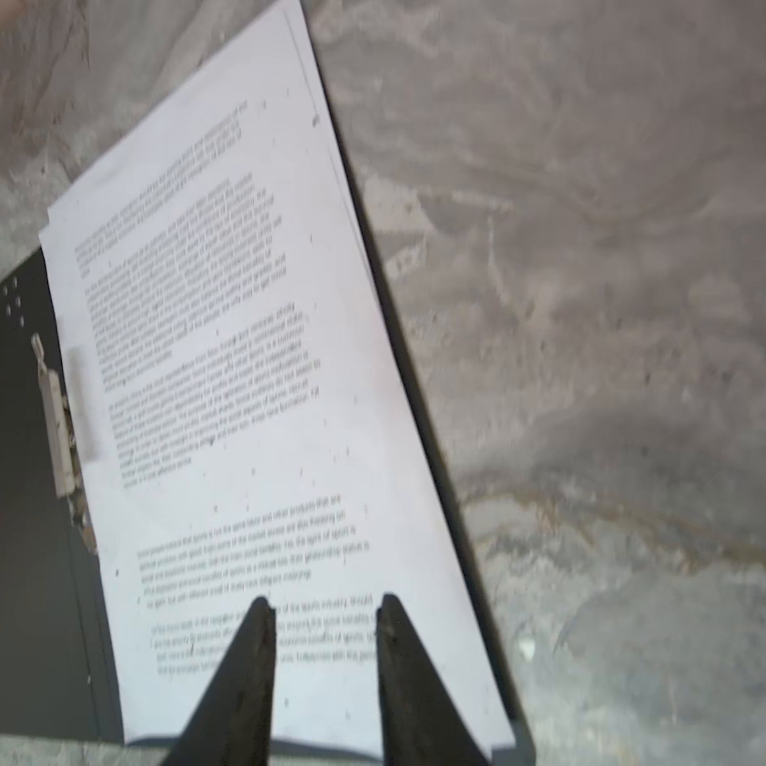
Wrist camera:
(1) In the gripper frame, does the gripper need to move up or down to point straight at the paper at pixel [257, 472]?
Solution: down
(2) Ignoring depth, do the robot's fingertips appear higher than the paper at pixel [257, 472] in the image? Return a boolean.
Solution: false
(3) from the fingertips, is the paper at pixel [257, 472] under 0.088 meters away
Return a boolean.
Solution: false
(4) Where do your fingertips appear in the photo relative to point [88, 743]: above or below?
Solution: above
